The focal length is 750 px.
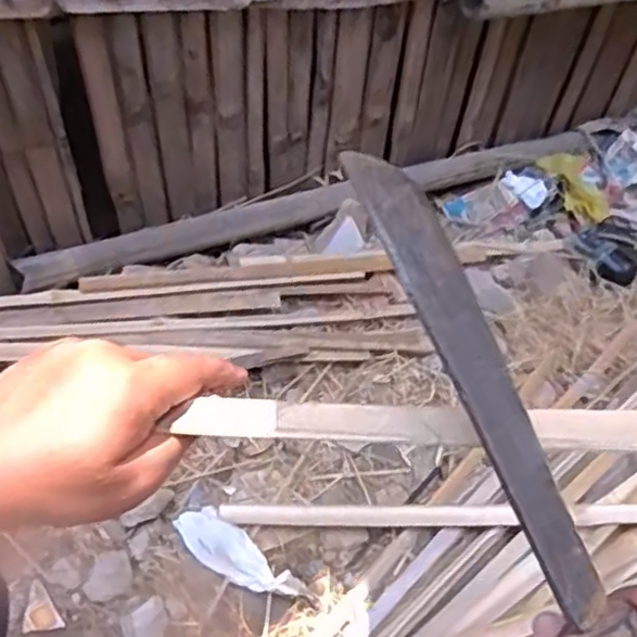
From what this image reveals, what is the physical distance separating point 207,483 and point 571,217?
2.352ft

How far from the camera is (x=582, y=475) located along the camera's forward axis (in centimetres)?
87.4

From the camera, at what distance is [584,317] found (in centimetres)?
108.1

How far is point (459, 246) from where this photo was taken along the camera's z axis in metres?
1.159

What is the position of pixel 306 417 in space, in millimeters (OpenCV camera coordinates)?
(-6, 49, 355)

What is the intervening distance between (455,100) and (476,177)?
13.4 centimetres

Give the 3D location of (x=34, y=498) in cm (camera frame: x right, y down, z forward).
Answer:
(-13.1, 8.4, 33.4)

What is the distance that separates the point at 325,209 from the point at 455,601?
1.910 feet

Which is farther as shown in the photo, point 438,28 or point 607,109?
point 607,109

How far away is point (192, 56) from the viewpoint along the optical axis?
3.041 ft

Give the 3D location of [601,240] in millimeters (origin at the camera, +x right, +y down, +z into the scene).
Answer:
(414, -105, 1124)

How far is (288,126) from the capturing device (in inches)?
41.13

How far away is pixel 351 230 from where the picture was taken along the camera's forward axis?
1100mm

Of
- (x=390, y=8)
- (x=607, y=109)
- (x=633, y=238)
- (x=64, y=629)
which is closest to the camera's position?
(x=64, y=629)

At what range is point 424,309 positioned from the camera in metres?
0.308

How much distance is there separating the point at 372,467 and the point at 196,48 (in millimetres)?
533

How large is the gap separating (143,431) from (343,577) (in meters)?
0.517

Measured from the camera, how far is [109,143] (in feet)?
3.190

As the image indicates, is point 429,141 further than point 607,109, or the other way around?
point 607,109

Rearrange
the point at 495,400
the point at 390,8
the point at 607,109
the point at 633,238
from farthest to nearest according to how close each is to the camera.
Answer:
the point at 607,109 → the point at 633,238 → the point at 390,8 → the point at 495,400

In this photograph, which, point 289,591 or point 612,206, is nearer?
point 289,591

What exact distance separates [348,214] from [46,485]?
0.824 m

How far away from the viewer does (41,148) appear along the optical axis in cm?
91.5
